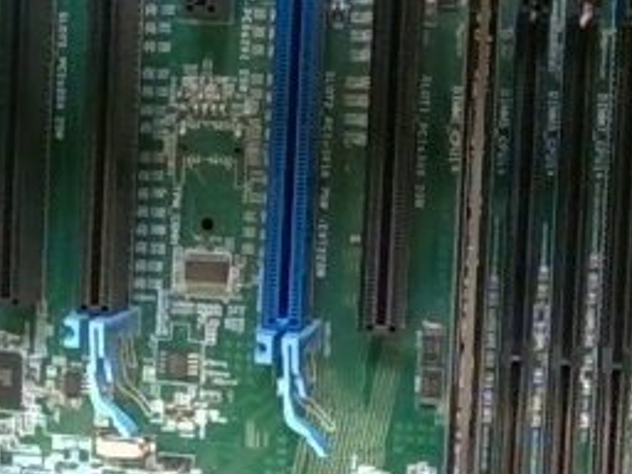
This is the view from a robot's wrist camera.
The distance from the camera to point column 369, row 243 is 8.0in.
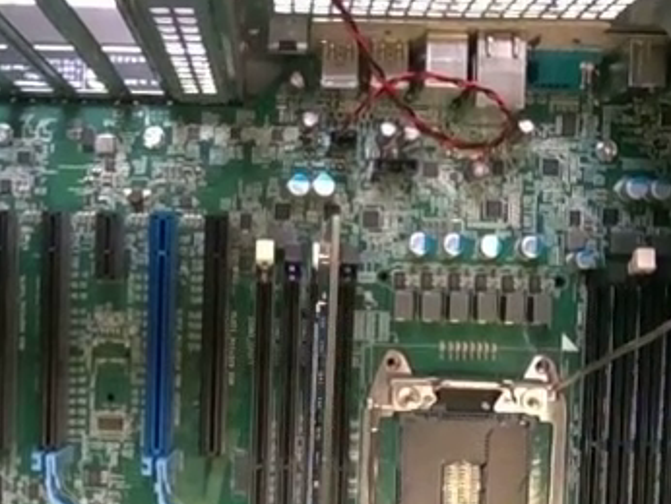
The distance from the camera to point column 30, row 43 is 9.0in.
